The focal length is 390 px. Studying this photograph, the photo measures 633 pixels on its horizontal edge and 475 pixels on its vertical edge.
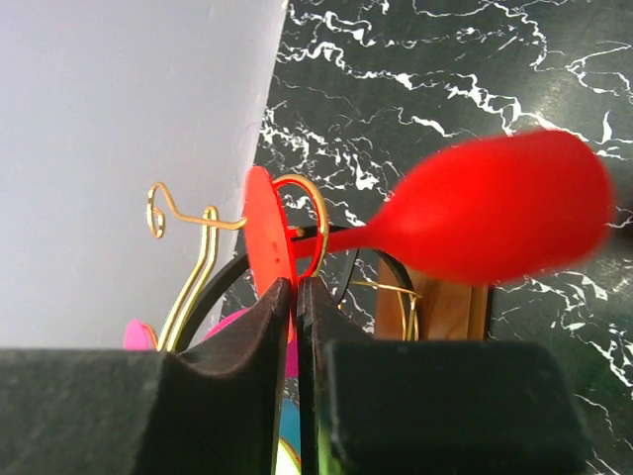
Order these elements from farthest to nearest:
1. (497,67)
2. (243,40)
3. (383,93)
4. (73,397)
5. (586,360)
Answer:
(243,40), (383,93), (497,67), (586,360), (73,397)

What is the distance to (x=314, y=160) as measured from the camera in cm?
57.5

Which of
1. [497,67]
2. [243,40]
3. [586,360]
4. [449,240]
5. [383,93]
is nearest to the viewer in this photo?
[449,240]

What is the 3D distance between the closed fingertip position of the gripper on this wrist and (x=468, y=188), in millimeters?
87

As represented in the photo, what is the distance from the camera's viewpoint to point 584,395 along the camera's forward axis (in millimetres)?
32

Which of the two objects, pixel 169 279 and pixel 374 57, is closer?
pixel 374 57

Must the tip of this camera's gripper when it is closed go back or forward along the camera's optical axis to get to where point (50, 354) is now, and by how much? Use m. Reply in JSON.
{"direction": "back", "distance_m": 0.116}

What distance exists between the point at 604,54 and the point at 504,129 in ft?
0.28

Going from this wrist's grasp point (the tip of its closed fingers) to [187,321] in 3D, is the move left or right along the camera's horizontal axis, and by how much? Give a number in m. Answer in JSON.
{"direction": "left", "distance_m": 0.073}

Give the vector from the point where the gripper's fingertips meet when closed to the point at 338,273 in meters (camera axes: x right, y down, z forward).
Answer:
(0.038, 0.028, 0.387)

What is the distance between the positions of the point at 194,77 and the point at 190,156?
0.429ft

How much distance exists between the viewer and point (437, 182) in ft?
0.59

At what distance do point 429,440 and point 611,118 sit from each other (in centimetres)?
35.0

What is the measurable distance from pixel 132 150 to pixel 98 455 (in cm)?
67.8

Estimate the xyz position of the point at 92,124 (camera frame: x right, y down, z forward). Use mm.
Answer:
(-336, -175, 576)

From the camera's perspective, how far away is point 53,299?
67.2 centimetres

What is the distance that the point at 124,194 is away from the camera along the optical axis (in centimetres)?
64.9

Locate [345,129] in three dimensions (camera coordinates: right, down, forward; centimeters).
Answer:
(3.8, -15.0, 52.0)

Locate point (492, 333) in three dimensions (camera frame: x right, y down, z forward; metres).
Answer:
(0.165, 0.087, 0.365)

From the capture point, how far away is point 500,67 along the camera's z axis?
13.84 inches

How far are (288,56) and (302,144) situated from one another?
0.15 meters

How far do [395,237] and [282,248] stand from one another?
59 millimetres

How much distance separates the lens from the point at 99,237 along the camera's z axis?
0.66 m

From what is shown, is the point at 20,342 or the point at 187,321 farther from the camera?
the point at 20,342

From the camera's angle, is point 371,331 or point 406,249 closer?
point 406,249

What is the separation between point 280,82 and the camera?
643 millimetres

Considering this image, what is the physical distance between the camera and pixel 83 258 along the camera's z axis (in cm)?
66.6
